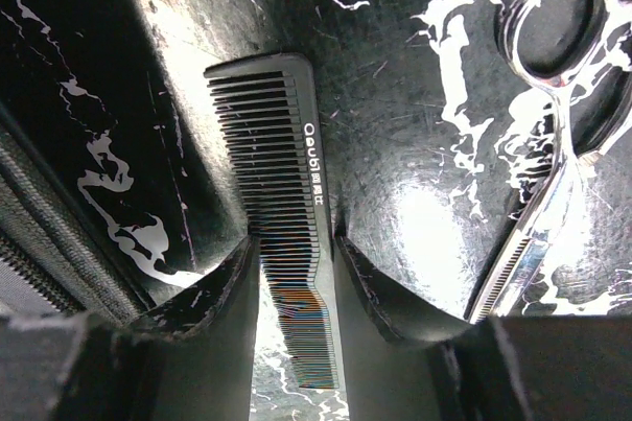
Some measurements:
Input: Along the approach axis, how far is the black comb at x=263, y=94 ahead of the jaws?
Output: 0.5 in along the approach axis.
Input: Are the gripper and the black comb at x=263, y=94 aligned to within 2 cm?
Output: No
